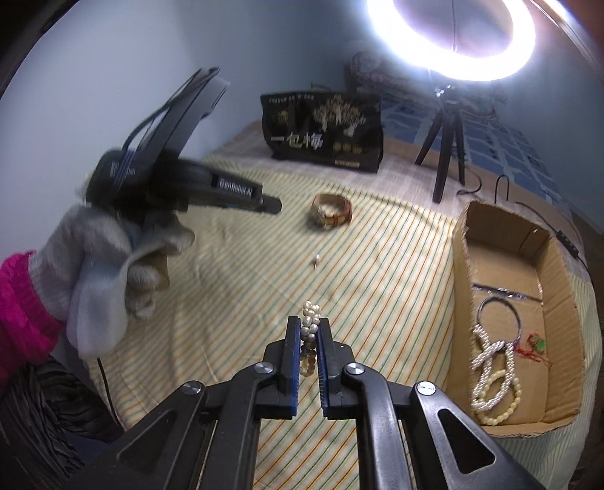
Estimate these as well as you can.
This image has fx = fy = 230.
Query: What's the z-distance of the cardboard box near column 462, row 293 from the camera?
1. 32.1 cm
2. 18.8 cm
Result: 2
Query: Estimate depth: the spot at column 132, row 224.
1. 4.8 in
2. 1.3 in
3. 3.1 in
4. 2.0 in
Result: 1
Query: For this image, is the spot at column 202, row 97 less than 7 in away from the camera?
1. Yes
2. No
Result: 1
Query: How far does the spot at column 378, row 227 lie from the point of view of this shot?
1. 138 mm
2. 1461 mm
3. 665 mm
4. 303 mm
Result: 4
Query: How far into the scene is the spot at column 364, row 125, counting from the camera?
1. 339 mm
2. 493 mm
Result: 1
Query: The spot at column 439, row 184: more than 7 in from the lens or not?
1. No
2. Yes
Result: 2
